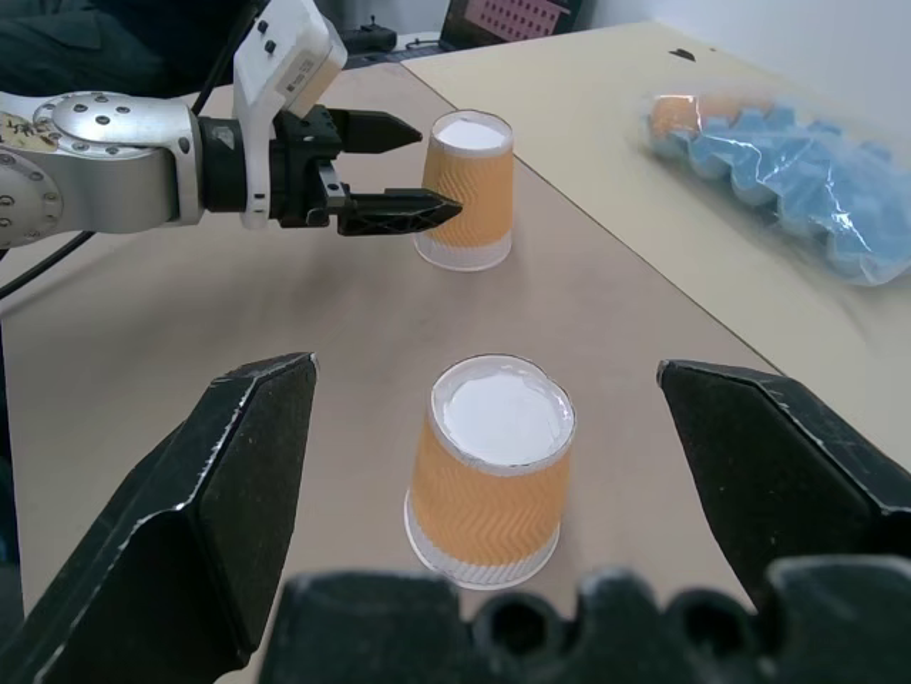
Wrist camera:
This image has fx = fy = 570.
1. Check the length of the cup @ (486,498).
approx. 3.9 inches
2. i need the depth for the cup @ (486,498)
approx. 7.9 inches
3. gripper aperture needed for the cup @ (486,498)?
approx. 2.3 inches
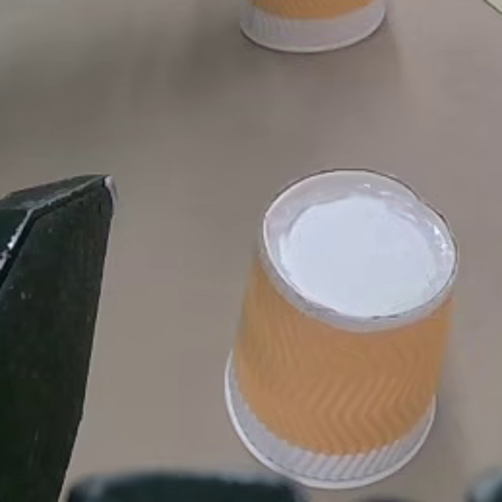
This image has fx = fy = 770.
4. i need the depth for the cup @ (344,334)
approx. 7.7 inches
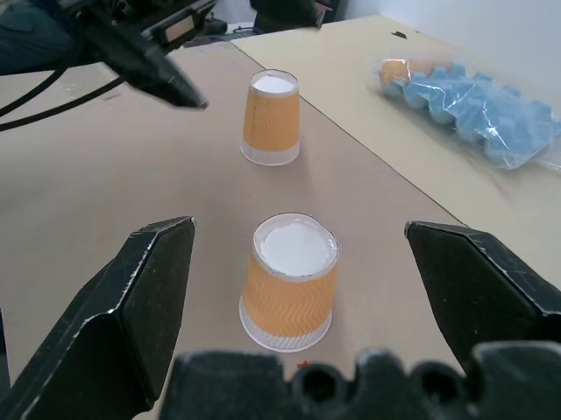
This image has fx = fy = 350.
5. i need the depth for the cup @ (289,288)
approx. 8.1 inches
